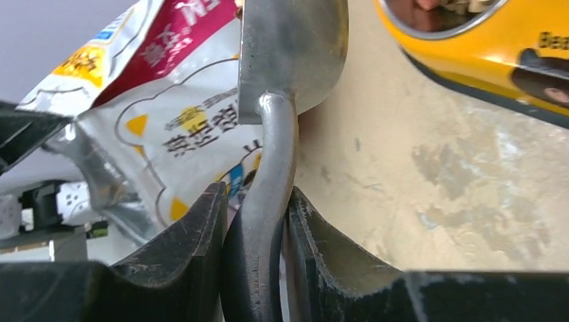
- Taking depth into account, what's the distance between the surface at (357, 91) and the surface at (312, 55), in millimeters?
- 296 mm
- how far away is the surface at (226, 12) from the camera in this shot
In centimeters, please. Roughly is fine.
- 39 cm
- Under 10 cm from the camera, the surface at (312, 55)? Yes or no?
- No
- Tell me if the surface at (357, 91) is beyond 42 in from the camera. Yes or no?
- No
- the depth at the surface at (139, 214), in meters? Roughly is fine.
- 0.36 m
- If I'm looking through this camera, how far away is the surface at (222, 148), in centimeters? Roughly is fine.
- 38 cm
